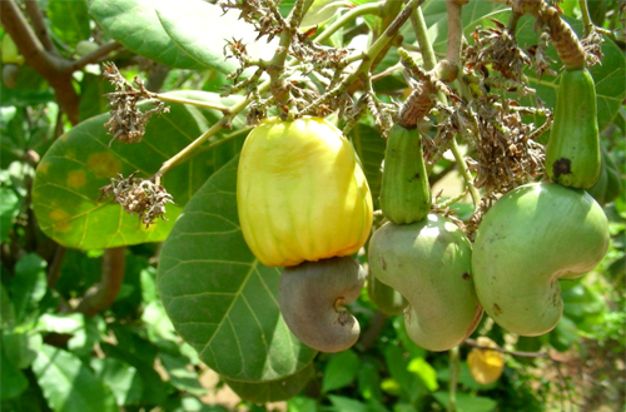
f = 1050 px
The width of the grey cashew nut at 322,302 is 26 mm.
From the image, the width of the brown dried flower cluster at 502,145 is estimated at 29 mm.
Depth comparison of the large green leaf at 225,289 and the brown dried flower cluster at 502,145: the farther is the large green leaf.
